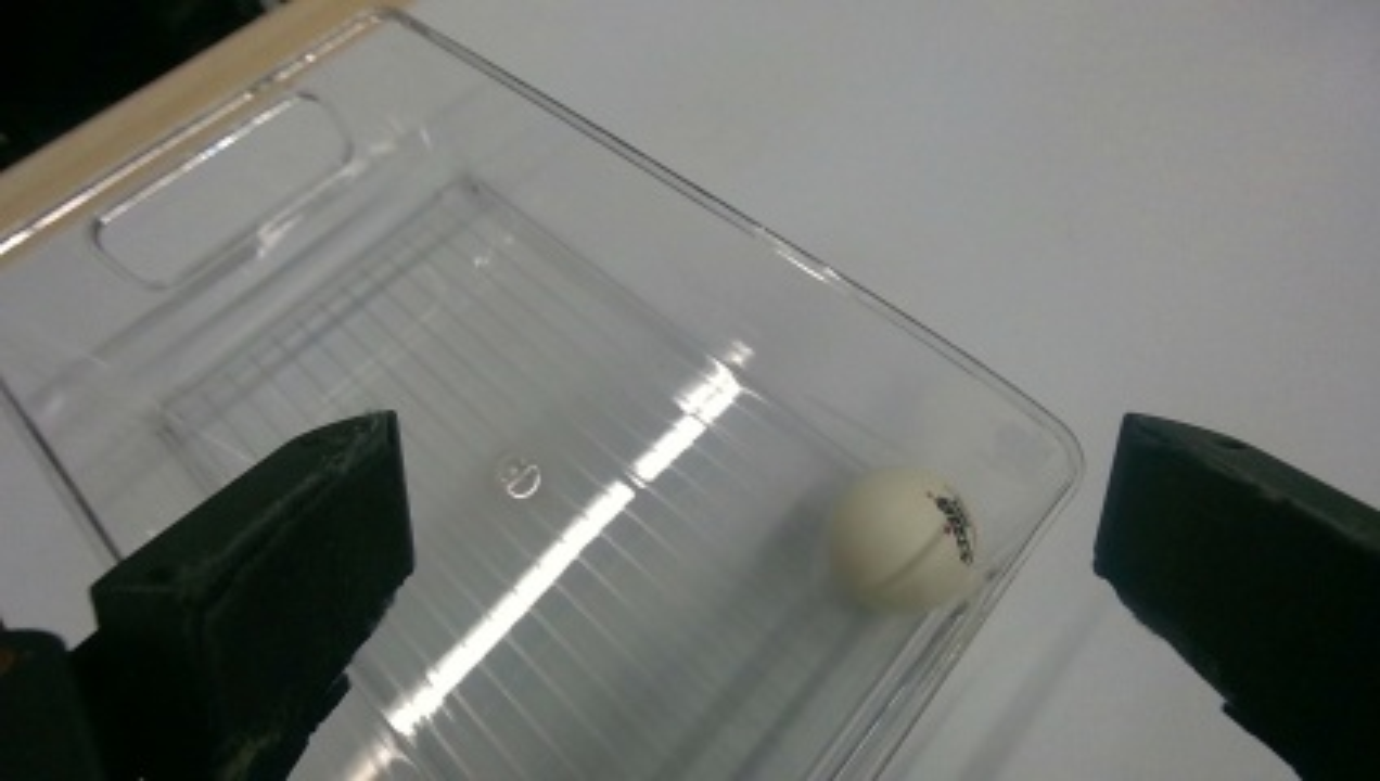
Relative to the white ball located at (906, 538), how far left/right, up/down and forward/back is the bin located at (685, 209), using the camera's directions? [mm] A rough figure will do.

56 left, then 112 up, then 114 forward

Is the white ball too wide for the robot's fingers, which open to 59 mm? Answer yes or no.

No

